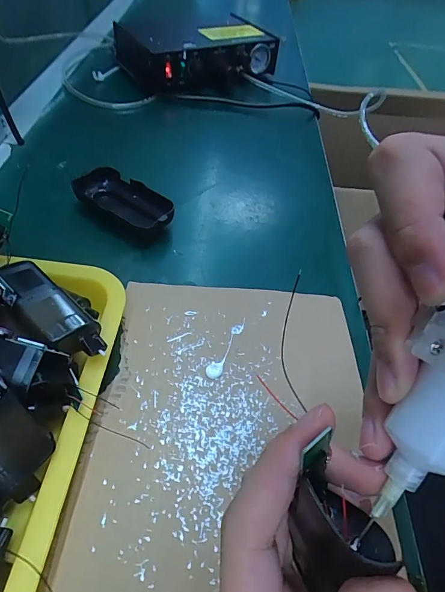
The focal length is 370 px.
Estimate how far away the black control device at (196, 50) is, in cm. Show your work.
Endpoints: (116, 57), (279, 48)
Real size ≈ 27.9 cm
Apparent size = √((279 - 116)² + (57 - 48)²) = 163 px
Depth = focal length × real size / apparent size = 370 × 27.9 / 163 = 63.3 cm
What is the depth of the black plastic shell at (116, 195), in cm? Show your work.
Endpoints: (75, 178), (169, 224)
Real size ≈ 10.9 cm
Apparent size = √((169 - 75)² + (224 - 178)²) = 105 px
Depth = focal length × real size / apparent size = 370 × 10.9 / 105 = 38.4 cm
